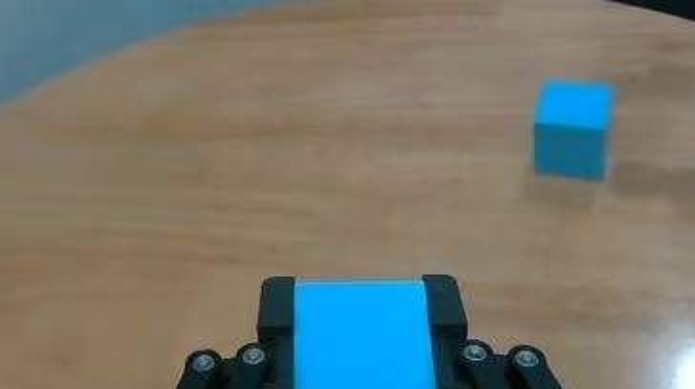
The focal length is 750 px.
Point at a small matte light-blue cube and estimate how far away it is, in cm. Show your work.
Pixel: (573, 115)
Edge pixels: (567, 175), (576, 82)
Apparent span = sqrt((576 - 567)**2 + (175 - 82)**2) = 93 px
True span ~ 4.1 cm
Depth = focal length * true span / apparent span = 750 * 4.1 / 93 = 33.1 cm
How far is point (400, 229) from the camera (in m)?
0.328
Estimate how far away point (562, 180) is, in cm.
33.1
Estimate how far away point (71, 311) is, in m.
0.329
